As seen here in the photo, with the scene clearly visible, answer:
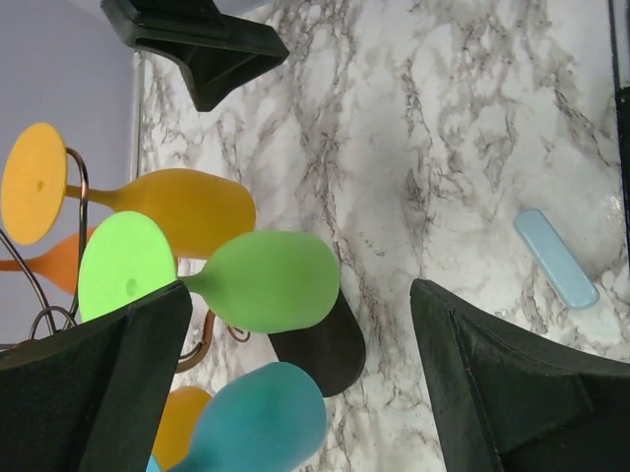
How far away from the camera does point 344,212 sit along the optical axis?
20.02 inches

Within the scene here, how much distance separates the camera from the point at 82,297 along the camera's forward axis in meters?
0.203

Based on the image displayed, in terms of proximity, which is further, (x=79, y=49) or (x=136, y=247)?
(x=79, y=49)

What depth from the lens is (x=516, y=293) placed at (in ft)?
1.341

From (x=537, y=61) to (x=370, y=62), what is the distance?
0.197 metres

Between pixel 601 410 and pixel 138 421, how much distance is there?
0.349 ft

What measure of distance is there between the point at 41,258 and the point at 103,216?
40.0cm

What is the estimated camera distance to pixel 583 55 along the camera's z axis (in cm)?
39.6

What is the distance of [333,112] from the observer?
0.528 meters

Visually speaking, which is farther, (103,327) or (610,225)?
(610,225)

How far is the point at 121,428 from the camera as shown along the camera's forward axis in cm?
9.6

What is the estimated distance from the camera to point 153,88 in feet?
2.328

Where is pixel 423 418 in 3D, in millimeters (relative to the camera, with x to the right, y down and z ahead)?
(121, 205, 443)

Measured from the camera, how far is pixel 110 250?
0.649ft

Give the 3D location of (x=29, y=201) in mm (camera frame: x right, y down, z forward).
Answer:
(-181, -25, 239)

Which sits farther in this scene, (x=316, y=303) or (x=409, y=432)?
(x=409, y=432)

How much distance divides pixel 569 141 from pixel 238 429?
413 mm

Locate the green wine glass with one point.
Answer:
(262, 280)
